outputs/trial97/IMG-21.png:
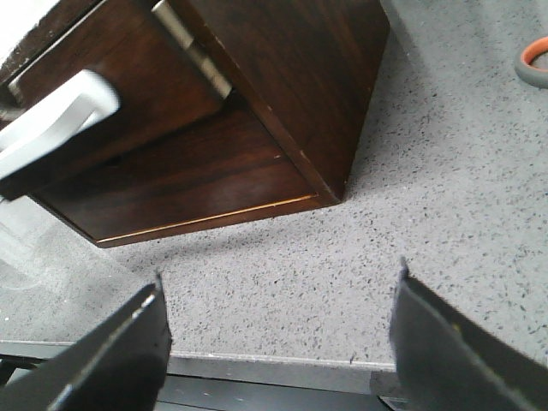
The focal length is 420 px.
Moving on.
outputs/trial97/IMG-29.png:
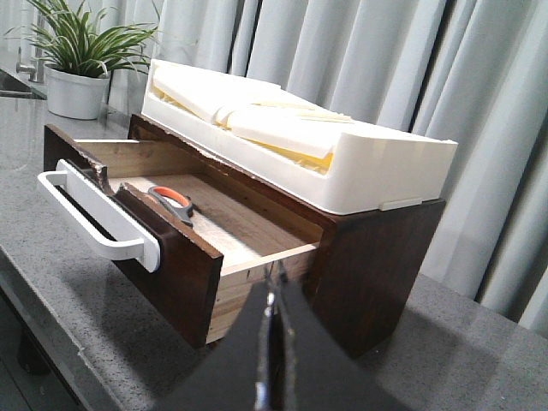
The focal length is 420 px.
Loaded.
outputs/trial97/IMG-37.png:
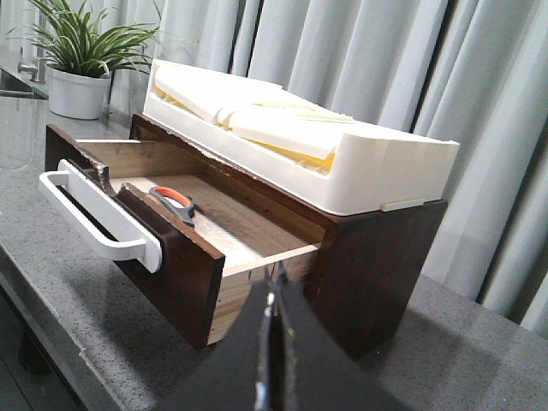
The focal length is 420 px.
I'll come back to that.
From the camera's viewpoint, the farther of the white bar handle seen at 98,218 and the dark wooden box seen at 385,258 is the dark wooden box.
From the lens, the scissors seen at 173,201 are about 499 millimeters away.
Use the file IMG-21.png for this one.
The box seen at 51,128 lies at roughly 250 millimeters from the camera.
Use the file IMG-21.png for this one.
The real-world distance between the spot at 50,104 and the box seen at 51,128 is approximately 31 millimeters.
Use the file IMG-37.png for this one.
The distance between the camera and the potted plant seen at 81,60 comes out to 1216 millimeters.
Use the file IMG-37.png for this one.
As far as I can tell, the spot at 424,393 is 511 millimeters from the camera.
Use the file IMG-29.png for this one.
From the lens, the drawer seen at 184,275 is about 306 millimeters away.
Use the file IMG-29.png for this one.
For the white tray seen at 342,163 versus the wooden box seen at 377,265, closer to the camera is the white tray.
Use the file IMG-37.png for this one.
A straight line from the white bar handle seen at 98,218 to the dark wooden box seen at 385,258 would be 297 millimeters long.
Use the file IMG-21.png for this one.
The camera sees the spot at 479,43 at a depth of 348 millimeters.
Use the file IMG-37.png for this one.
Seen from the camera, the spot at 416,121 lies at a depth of 839 millimeters.
